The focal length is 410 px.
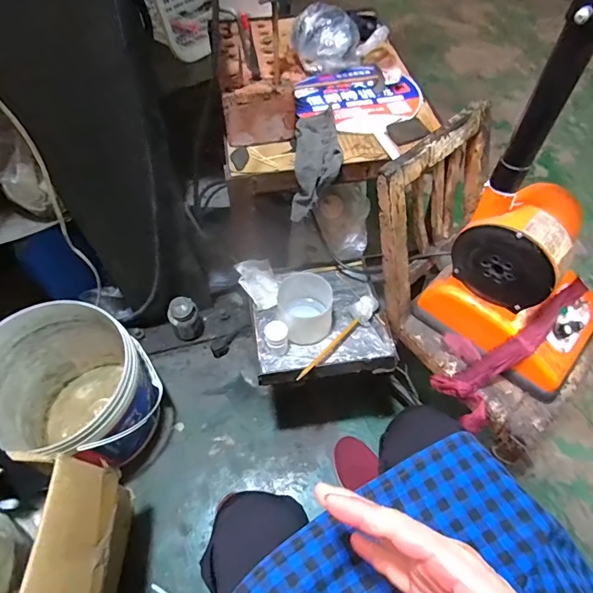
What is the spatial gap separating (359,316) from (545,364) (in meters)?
0.278

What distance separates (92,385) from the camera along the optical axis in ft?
3.103

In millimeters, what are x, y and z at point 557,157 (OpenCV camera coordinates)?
(995, -529, 1555)

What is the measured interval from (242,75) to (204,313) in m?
0.582

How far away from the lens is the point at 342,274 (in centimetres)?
78.3

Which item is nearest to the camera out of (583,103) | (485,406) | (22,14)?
(22,14)

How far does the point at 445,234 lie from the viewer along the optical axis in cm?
70.8

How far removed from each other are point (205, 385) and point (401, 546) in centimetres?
76.1

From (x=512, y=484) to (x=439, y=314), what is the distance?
31.5 centimetres

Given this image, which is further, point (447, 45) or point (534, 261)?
point (447, 45)

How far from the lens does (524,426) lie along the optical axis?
1.930 feet

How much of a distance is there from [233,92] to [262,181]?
0.131m

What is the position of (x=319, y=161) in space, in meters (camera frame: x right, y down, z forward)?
(0.034, -0.202, 0.607)

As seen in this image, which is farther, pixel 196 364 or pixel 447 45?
pixel 447 45

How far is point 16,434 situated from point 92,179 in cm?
48.7

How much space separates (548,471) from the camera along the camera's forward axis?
0.838 metres

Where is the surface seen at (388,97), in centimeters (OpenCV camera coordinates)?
(16.5, -35.8, 73.4)

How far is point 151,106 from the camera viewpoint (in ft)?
1.857

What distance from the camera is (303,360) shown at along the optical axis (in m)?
0.662

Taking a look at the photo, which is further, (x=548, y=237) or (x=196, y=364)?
(x=196, y=364)

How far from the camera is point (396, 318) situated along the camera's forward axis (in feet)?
2.257

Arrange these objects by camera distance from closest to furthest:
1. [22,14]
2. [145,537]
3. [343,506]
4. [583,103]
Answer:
[343,506], [22,14], [145,537], [583,103]

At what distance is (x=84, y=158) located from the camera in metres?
0.607
